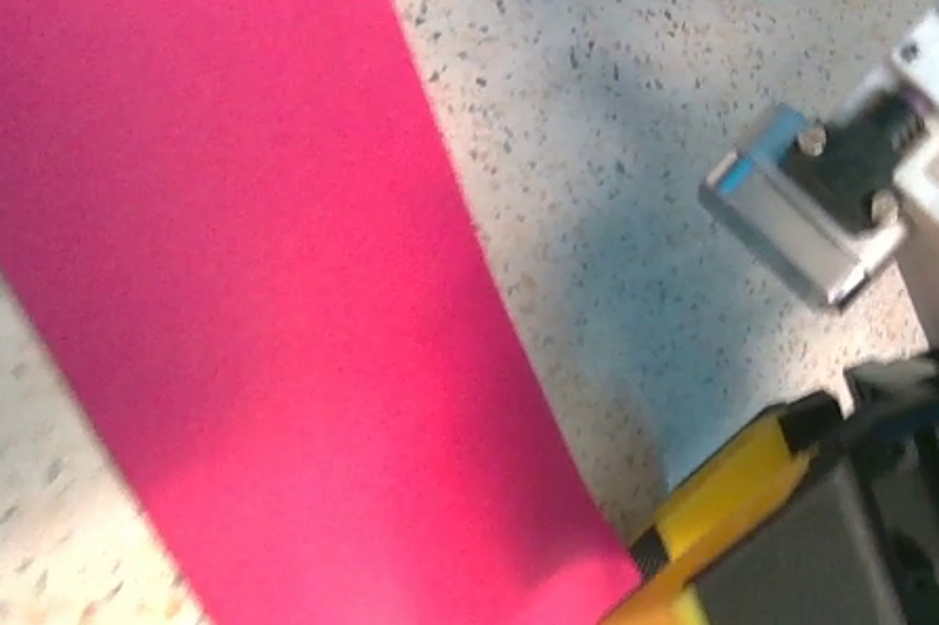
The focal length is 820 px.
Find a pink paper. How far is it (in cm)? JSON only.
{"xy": [185, 145], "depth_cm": 15.5}
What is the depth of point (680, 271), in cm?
24.8
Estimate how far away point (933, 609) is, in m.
0.149
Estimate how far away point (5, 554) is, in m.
0.132
